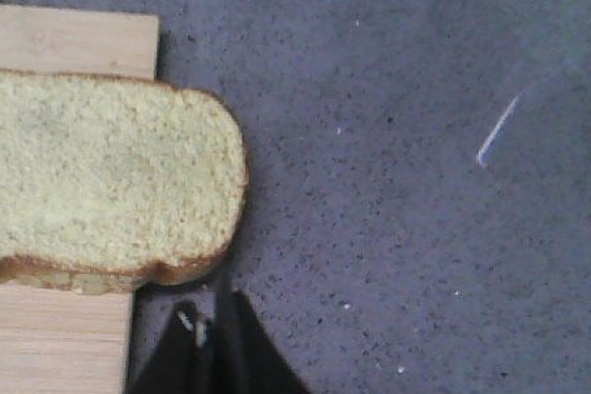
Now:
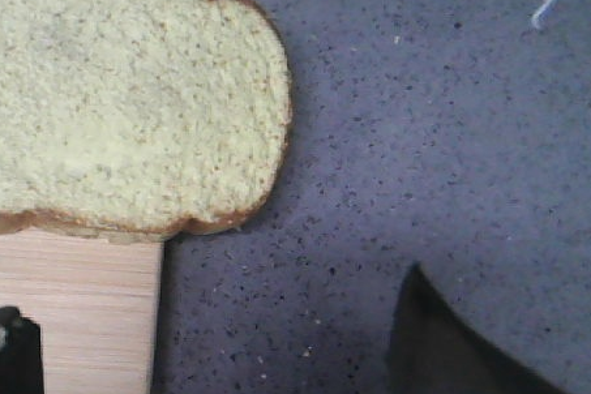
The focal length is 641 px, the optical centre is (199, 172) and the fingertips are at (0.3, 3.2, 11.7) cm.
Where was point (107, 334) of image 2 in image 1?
[78, 377]
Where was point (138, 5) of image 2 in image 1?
[113, 95]
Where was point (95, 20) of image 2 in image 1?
[76, 105]
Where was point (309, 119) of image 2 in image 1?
[267, 194]
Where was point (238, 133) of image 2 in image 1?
[201, 192]
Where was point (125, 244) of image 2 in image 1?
[98, 294]
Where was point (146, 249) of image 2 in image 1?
[117, 299]
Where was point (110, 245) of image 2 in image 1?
[83, 296]
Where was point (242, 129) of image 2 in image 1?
[204, 189]
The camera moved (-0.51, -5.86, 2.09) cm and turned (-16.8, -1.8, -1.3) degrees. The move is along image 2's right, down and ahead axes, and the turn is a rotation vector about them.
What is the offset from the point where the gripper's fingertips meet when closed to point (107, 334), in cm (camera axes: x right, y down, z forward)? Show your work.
Same point in image 1: (78, 377)
Lens distortion: small
With the camera's turn undone = (78, 377) rotated by (16.8, 1.8, 1.3) degrees = (102, 180)
Shift in y = 180 - 334 = -154 px
Pixels from centre = 180 - 172 = 8 px
Depth = (focal length · move down - pixels from centre · move ahead) / shift = (641 · (-5.86) - 8 · 2.09) / (-154) = (-3756.26 - 16.72) / (-154) = -3772.98 / (-154) = 24.5 cm
Right of the camera = (x - centre x) · depth / focal length = (107 - 199) · 24.5 / 641 = -3.5 cm
Down from the camera = (y - centre y) · depth / focal length = (334 - 172) · 24.5 / 641 = 6.2 cm
From the fingertips = (right, down, depth) - fingertips = (-3.5, 6.2, 24.5) - (0.3, 3.2, 11.7) = (-3.8, 3.0, 12.8) cm
Is that point where the fingertips would close? no
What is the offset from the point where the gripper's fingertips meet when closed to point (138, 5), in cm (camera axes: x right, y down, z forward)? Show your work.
Same point in image 1: (113, 95)
Lens distortion: small
With the camera's turn undone = (113, 95) rotated by (16.8, 1.8, 1.3) degrees = (131, -110)
Shift in y = -110 - 5 = -115 px
Pixels from centre = -110 - 172 = -282 px
Depth = (focal length · move down - pixels from centre · move ahead) / shift = (641 · (-5.86) - (-282) · 2.09) / (-115) = (-3756.26 - (-589.38)) / (-115) = -3166.88 / (-115) = 27.5 cm
Right of the camera = (x - centre x) · depth / focal length = (138 - 199) · 27.5 / 641 = -2.6 cm
Down from the camera = (y - centre y) · depth / focal length = (5 - 172) · 27.5 / 641 = -7.2 cm
From the fingertips = (right, down, depth) - fingertips = (-2.6, -7.2, 27.5) - (0.3, 3.2, 11.7) = (-2.9, -10.4, 15.8) cm
Is that point where the fingertips would close? no
